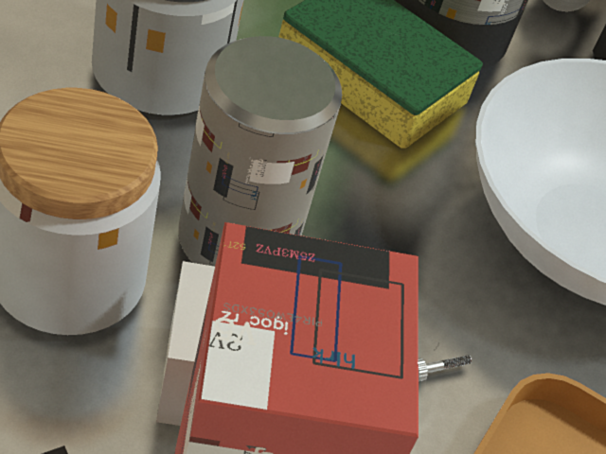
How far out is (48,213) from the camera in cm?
50.2

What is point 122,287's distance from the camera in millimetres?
555

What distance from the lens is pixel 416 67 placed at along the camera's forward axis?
0.70 m

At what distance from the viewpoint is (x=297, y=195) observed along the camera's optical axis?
0.57m

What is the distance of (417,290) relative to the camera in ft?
1.29

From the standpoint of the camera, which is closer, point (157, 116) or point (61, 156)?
point (61, 156)

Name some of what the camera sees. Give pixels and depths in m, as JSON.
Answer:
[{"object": "sponge", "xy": [386, 62], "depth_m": 0.701}, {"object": "jar", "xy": [75, 209], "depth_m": 0.499}]

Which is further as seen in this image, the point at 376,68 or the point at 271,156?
the point at 376,68

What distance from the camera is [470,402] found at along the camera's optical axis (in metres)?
0.59

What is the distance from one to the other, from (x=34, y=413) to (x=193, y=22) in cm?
22.8

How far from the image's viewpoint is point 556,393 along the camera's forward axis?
59.3 cm

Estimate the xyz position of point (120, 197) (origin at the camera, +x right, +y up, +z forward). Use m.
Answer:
(-0.080, 0.013, 0.505)

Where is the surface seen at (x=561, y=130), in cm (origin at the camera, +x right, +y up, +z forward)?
(16.0, 6.0, 71.3)

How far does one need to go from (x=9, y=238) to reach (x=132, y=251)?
56 millimetres

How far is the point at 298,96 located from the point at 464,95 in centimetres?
21.9

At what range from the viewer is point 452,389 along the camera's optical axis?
1.955ft

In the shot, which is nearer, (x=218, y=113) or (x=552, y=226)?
(x=218, y=113)

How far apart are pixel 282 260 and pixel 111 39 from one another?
0.991 ft
